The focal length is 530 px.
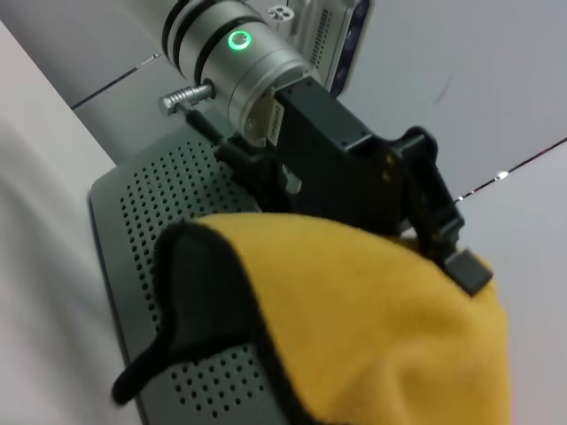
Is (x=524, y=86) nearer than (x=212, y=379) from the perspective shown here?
No

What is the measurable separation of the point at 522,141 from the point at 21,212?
2.279 ft

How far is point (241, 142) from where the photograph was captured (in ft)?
1.582

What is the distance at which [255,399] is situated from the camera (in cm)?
40.7

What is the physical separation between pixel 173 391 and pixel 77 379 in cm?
8.1

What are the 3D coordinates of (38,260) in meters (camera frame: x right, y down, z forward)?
(-0.195, 0.037, 0.422)

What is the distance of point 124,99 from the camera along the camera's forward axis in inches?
28.04

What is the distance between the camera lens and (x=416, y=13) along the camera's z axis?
0.735 metres

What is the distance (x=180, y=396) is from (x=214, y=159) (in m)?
0.216

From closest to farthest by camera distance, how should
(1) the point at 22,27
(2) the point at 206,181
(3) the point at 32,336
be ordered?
(3) the point at 32,336 < (2) the point at 206,181 < (1) the point at 22,27

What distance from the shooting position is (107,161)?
700mm

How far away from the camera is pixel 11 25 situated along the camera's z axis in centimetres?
64.9

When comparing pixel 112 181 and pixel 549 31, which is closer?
pixel 112 181

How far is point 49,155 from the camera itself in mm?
551

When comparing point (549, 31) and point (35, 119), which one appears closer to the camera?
point (35, 119)

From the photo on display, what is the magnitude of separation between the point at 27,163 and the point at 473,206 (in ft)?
1.955

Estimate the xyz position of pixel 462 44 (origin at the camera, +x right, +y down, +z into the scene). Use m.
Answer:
(0.241, -0.237, 0.758)

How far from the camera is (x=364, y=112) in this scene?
2.564 ft

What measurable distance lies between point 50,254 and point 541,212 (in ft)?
1.985

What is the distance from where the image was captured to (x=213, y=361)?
1.407 feet

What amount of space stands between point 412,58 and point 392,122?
92 mm

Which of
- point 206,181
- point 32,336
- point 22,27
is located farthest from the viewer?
point 22,27

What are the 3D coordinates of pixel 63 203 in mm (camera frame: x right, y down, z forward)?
(-218, -10, 521)
